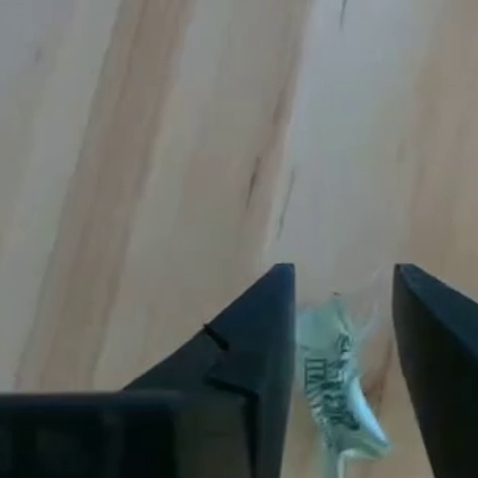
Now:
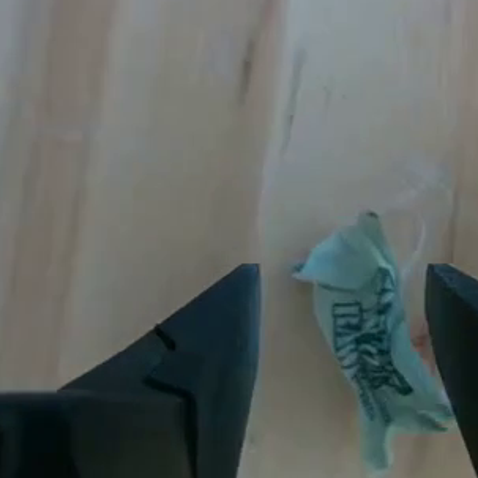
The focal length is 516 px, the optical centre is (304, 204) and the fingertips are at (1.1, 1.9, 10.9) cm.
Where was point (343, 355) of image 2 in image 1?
[311, 397]
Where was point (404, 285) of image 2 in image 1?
[358, 347]
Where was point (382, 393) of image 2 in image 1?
[337, 429]
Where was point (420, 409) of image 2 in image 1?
[365, 441]
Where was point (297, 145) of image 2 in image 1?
[286, 238]
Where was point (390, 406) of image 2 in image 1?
[343, 438]
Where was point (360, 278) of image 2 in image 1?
[326, 341]
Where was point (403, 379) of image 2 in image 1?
[353, 418]
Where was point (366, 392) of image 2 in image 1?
[327, 426]
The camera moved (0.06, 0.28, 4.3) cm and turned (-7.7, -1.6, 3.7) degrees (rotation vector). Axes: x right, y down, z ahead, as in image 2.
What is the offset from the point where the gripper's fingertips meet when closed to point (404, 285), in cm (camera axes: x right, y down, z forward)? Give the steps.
Match in image 1: (358, 347)
Lens distortion: small
Corrected for the turn = (358, 347) rotated by (7.7, 1.6, -3.7) degrees = (378, 271)
Shift in x = 378 - 404 = -26 px
Pixels from centre = 378 - 304 = 74 px
Depth = (focal length · move right - pixels from centre · move ahead) / shift = (516 · 0.06 - 74 · 4.3) / (-26) = (30.96 - 318.2) / (-26) = -287.24 / (-26) = 11.0 cm
Right of the camera = (x - centre x) · depth / focal length = (404 - 304) · 11.0 / 516 = 2.1 cm
Down from the camera = (y - centre y) · depth / focal length = (285 - 204) · 11.0 / 516 = 1.7 cm
Offset = (right, down, depth) - fingertips = (2.1, 1.7, 11.0) - (1.1, 1.9, 10.9) = (1.0, -0.2, 0.1) cm
Would the fingertips close on that exact spot? yes
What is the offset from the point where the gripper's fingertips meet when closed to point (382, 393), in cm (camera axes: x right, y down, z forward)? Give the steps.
Match in image 1: (337, 429)
Lens distortion: small
Corrected for the turn = (337, 429) rotated by (7.7, 1.6, -3.7) degrees = (361, 348)
Shift in y = 348 - 393 = -45 px
Pixels from centre = 348 - 204 = 144 px
Depth = (focal length · move down - pixels from centre · move ahead) / shift = (516 · 0.28 - 144 · 4.3) / (-45) = (144.48 - 619.2) / (-45) = -474.72 / (-45) = 10.5 cm
Right of the camera = (x - centre x) · depth / focal length = (382 - 304) · 10.5 / 516 = 1.6 cm
Down from the camera = (y - centre y) · depth / focal length = (393 - 204) · 10.5 / 516 = 3.8 cm
Offset = (right, down, depth) - fingertips = (1.6, 3.8, 10.5) - (1.1, 1.9, 10.9) = (0.5, 1.9, -0.4) cm
Would the fingertips close on that exact spot? no
